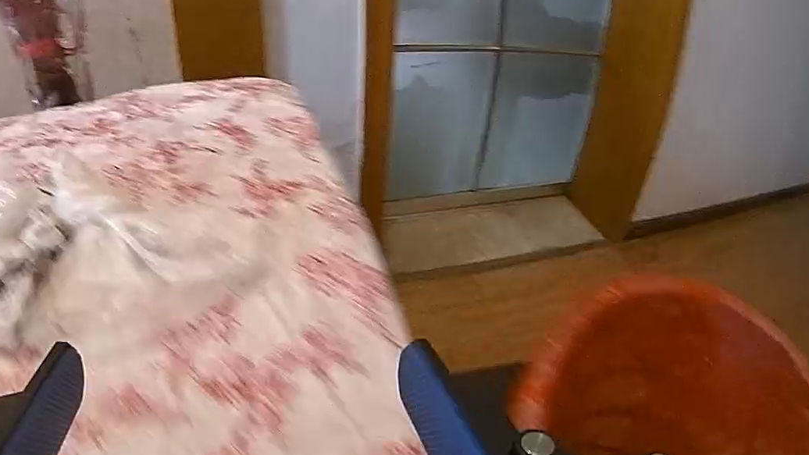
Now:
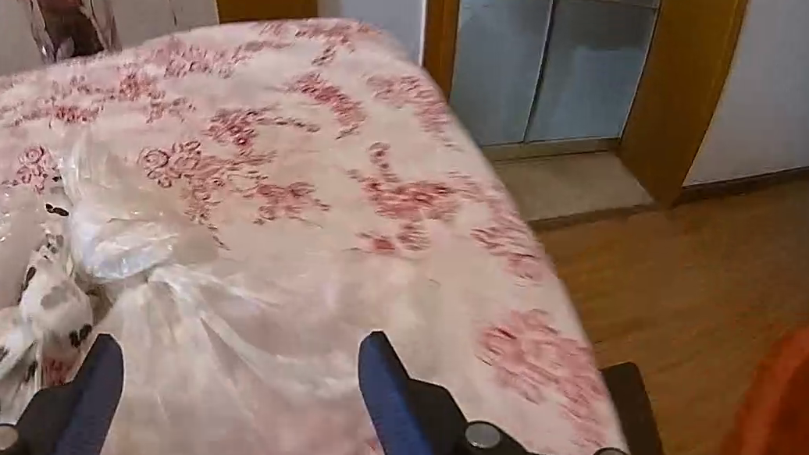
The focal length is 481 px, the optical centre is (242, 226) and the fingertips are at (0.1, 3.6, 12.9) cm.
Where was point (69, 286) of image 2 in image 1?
[52, 228]
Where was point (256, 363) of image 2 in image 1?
[151, 261]
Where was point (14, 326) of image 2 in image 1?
[17, 246]
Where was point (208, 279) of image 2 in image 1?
[132, 220]
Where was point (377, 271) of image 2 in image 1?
[239, 227]
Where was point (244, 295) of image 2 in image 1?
[152, 230]
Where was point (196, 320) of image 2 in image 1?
[121, 241]
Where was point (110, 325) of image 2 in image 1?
[73, 246]
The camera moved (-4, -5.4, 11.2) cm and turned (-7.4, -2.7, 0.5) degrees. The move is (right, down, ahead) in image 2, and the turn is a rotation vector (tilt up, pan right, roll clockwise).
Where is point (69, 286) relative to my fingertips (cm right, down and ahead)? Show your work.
Same point in image 1: (52, 228)
Lens distortion: small
Without the rotation = (52, 228) rotated by (7.4, 2.7, -0.5) degrees = (76, 168)
Disparity in y = 168 - 286 = -118 px
Pixels from centre = 168 - 226 = -58 px
Depth = (focal length · move down - pixels from centre · move ahead) / disparity = (481 · (-5.4) - (-58) · 11.2) / (-118) = (-2597.4 - (-649.6)) / (-118) = -1947.8 / (-118) = 16.5 cm
Right of the camera ≈ -6.2 cm
Down from the camera ≈ 2.2 cm
Offset = (right, down, depth) - fingertips = (-6.2, 2.2, 16.5) - (0.1, 3.6, 12.9) = (-6.3, -1.4, 3.6) cm
Between the fingers? no
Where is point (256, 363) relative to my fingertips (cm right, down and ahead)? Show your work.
Same point in image 1: (151, 261)
Lens distortion: small
Without the rotation = (151, 261) rotated by (7.4, 2.7, -0.5) degrees = (174, 199)
Disparity in y = 199 - 363 = -164 px
Pixels from centre = 199 - 226 = -27 px
Depth = (focal length · move down - pixels from centre · move ahead) / disparity = (481 · (-5.4) - (-27) · 11.2) / (-164) = (-2597.4 - (-302.4)) / (-164) = -2295 / (-164) = 14.0 cm
Right of the camera = (x - centre x) · depth / focal length = (256 - 242) · 14.0 / 481 = 0.4 cm
Down from the camera = (y - centre y) · depth / focal length = (363 - 226) · 14.0 / 481 = 4.0 cm
Offset = (right, down, depth) - fingertips = (0.4, 4.0, 14.0) - (0.1, 3.6, 12.9) = (0.3, 0.4, 1.1) cm
Between the fingers? maybe
